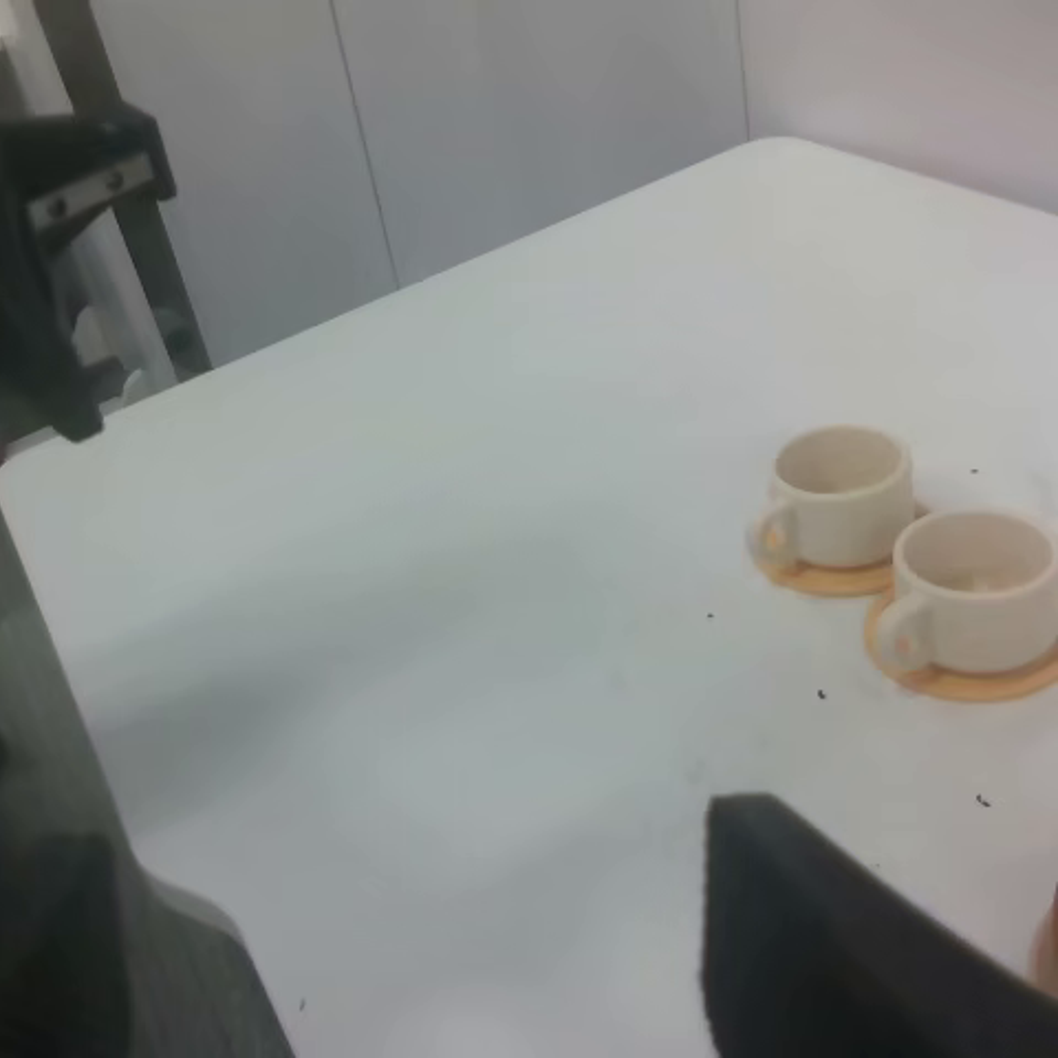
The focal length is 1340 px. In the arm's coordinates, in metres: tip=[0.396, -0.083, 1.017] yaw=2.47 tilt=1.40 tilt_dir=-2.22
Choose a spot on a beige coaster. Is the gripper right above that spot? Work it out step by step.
Beige coaster: at (948, 684)
Going straight down, the gripper lands: below the image
Gap right in the image ≈ 0.176 m
Gap up in the image ≈ 0.269 m
Image right, in the arm's axes = (cos(yaw), sin(yaw)) = (cos(2.47), sin(2.47)) = (-0.783, 0.622)
Image up, in the arm's axes = (-sin(yaw), cos(yaw)) = (-0.622, -0.783)
Move = gap right × image right + gap up × image up = 0.176 × (-0.783, 0.622) + 0.269 × (-0.622, -0.783) = (-0.305, -0.101) m
Target = tip + move = (0.396, -0.083) + (-0.305, -0.101) = (0.091, -0.184) m
Length of the move = √((-0.305)² + (-0.101)²) = 0.321 m
Lined up (within 0.02 m)? 0.321 ≥ 0.02, so no
